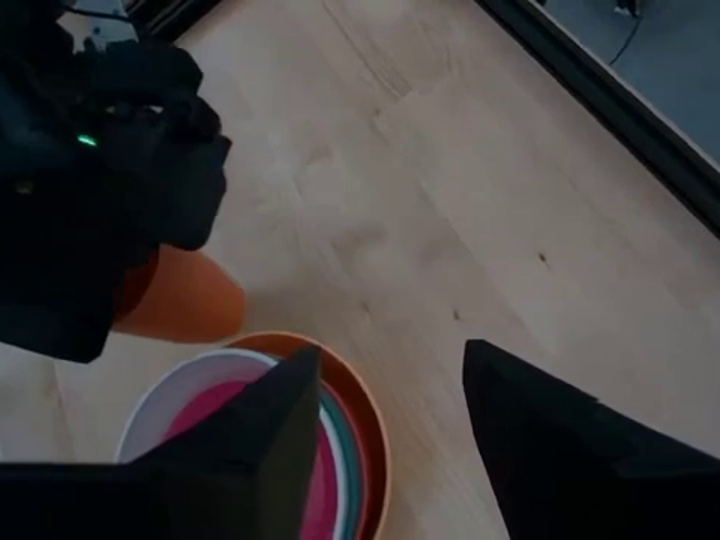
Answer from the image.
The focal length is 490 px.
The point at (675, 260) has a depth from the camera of 316 millimetres.
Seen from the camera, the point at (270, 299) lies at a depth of 406 millimetres.
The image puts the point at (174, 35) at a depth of 528 millimetres.
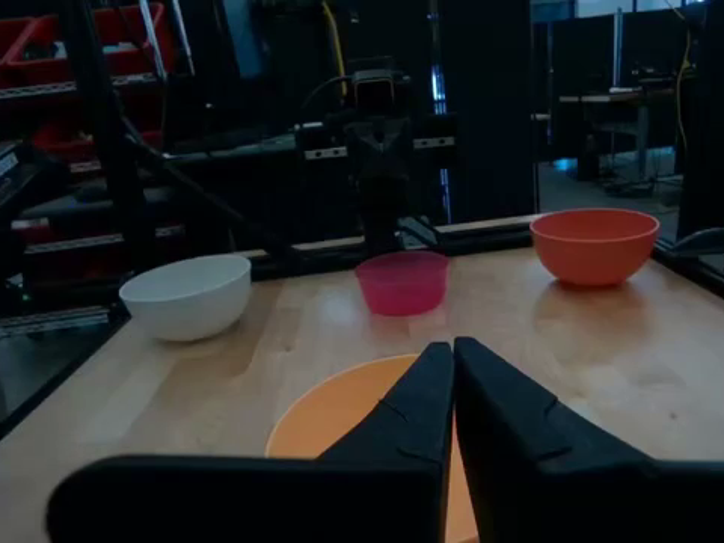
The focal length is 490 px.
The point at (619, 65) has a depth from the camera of 4259 millimetres.
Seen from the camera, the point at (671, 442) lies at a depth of 327 millimetres.
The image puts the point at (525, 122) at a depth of 2547 millimetres.
